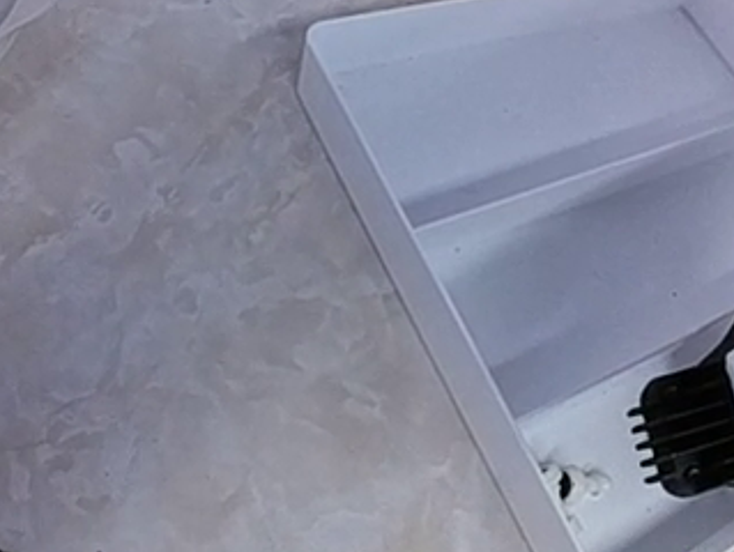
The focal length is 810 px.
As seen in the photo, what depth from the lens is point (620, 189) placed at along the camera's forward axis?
371 mm

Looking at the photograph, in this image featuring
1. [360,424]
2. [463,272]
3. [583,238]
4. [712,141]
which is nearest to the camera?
[360,424]

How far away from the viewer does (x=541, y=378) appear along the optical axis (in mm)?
319

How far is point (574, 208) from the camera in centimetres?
36.2

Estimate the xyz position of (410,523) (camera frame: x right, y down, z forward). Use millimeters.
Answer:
(15, 89, 283)

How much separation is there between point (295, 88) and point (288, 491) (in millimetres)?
181

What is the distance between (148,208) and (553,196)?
172mm

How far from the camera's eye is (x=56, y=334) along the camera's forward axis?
287 mm

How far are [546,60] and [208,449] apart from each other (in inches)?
10.21

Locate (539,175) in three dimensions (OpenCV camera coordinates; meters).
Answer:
(0.080, -0.046, 0.368)

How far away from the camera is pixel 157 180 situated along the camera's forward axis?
325 mm

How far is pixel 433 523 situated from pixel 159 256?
0.474 feet

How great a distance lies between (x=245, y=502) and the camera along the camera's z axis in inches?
10.82

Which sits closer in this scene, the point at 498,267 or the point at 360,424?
the point at 360,424

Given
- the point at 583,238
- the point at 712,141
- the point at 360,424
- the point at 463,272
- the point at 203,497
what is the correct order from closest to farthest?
the point at 203,497, the point at 360,424, the point at 463,272, the point at 583,238, the point at 712,141

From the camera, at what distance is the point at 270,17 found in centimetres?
37.9

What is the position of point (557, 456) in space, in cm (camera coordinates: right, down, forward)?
(7.3, 7.1, 30.5)

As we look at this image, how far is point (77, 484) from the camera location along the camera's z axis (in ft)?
0.87

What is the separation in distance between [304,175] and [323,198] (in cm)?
1.3

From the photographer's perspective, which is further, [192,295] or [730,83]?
[730,83]

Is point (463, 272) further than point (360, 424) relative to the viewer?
Yes

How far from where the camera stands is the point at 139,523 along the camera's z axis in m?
0.26

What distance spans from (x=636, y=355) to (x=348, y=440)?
0.425 feet
